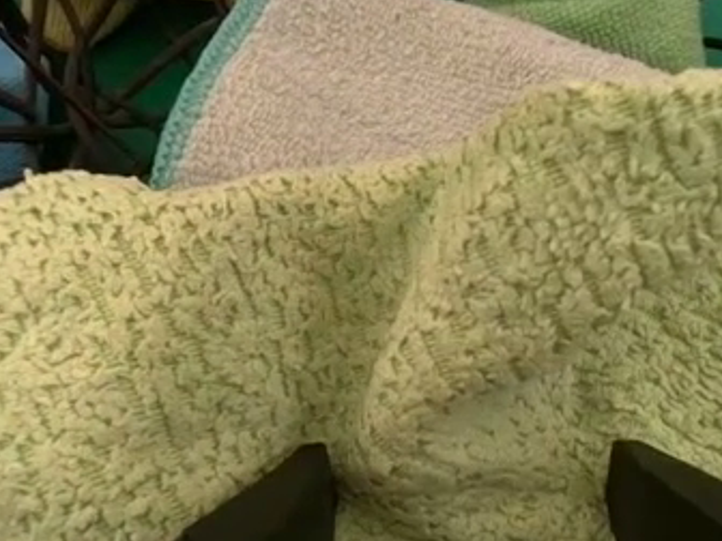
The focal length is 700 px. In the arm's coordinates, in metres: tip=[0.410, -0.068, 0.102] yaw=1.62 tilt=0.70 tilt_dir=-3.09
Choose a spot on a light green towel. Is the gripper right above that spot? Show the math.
Light green towel: pixel (364, 305)
Spot straight below the gripper: (470, 486)
Offset right in the image ≈ -0.016 m
Offset up in the image ≈ 0.025 m
Image right, in the arm's axes = (cos(yaw), sin(yaw)) = (cos(1.62), sin(1.62)) = (-0.049, 0.999)
Image up, in the arm's axes = (-sin(yaw), cos(yaw)) = (-0.999, -0.049)
Move = offset right × image right + offset up × image up = -0.016 × (-0.049, 0.999) + 0.025 × (-0.999, -0.049) = (-0.024, -0.017) m
Goal = tip + move = (0.410, -0.068) + (-0.024, -0.017) = (0.386, -0.085) m
Distance to move = √((-0.024)² + (-0.017)²) = 0.029 m
Lined up (within 0.02 m)? 0.029 ≥ 0.02, so no
